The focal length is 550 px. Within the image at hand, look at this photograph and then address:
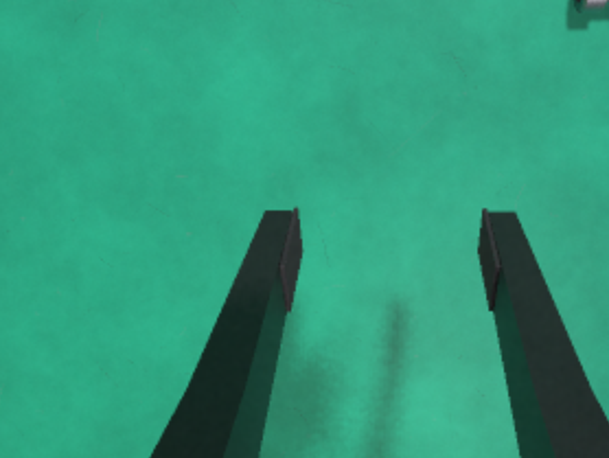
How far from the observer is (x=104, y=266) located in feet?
1.041

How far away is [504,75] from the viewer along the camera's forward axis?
0.811ft

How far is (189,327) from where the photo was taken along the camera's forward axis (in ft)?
1.067

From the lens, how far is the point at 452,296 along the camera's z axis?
11.67 inches

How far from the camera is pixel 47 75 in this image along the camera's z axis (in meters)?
0.281

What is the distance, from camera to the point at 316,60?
25.9 centimetres

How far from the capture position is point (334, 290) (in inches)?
11.99

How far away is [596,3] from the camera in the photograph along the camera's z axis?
0.699 ft
